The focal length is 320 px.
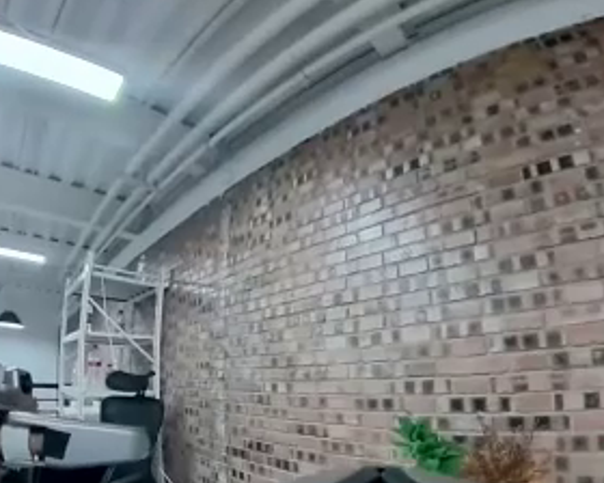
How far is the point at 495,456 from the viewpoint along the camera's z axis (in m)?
0.567

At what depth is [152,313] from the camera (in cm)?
280.1

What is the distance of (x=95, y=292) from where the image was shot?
9.213 ft

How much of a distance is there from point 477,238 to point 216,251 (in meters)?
1.645

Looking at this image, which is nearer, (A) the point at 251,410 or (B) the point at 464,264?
(B) the point at 464,264

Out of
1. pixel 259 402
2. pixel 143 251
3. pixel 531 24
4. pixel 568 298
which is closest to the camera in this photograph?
pixel 568 298

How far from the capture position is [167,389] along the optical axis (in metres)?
2.312

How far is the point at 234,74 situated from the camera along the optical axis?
2098 millimetres

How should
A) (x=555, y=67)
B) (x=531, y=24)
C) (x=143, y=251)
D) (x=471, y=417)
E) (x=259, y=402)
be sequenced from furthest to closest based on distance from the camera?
1. (x=143, y=251)
2. (x=259, y=402)
3. (x=531, y=24)
4. (x=555, y=67)
5. (x=471, y=417)

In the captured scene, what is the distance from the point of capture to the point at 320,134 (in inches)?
68.03

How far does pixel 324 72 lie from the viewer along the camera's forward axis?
5.934 feet

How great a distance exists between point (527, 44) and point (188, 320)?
242.3 cm

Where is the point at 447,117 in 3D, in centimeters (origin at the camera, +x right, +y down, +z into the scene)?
(54.0, -50.7, 119.4)

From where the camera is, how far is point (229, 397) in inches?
67.20

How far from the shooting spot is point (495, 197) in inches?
37.89

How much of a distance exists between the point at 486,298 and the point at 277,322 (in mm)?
987

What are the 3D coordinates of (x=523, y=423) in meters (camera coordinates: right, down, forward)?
(0.609, 0.502, 0.681)

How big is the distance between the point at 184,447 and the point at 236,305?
44.14 inches

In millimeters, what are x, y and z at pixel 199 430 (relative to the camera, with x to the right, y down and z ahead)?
(-701, 1146, 1873)

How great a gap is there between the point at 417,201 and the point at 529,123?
48.6cm

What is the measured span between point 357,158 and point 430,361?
3.092 feet

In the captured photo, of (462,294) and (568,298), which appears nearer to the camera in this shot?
(568,298)

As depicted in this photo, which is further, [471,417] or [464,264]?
[464,264]
